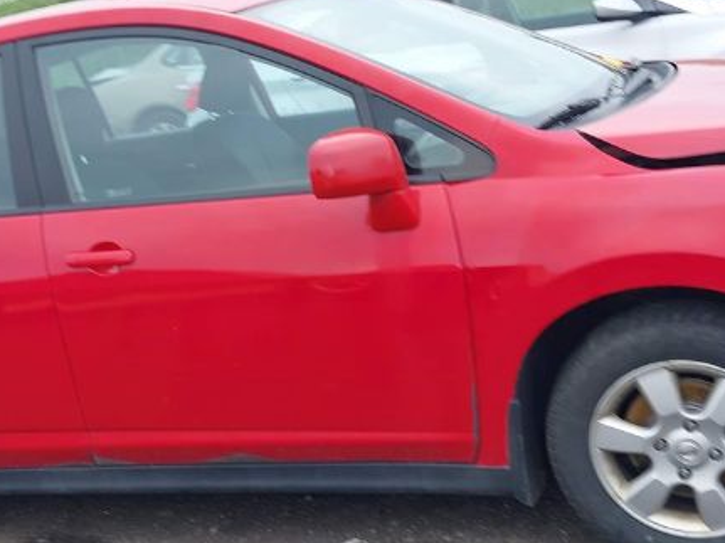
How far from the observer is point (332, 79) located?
11.1 ft

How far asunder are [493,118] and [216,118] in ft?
2.62

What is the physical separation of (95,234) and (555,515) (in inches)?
62.5

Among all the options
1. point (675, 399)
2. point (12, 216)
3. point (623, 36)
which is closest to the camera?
point (675, 399)

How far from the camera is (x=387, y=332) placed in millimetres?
3282

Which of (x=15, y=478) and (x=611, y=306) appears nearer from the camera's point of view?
(x=611, y=306)

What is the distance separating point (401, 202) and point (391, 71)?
1.34ft

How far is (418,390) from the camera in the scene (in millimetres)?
3323

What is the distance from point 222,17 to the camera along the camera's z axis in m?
3.52

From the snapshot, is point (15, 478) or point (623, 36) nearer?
point (15, 478)

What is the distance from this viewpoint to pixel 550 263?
10.2 feet

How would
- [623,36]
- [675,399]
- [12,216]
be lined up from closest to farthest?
[675,399]
[12,216]
[623,36]

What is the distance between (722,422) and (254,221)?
4.32 feet

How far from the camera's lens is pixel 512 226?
3155 mm

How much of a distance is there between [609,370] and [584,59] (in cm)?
143

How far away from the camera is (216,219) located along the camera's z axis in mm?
3399

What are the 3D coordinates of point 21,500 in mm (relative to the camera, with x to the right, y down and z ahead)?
(-1284, 861, 4550)

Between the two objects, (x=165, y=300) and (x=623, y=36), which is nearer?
(x=165, y=300)

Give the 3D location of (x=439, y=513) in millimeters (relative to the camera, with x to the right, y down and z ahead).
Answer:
(237, 747, 3807)

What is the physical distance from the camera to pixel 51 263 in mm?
3566

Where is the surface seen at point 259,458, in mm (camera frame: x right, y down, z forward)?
(-299, 544, 3563)

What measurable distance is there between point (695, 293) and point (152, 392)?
1.55 m

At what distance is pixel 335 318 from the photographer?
331 centimetres
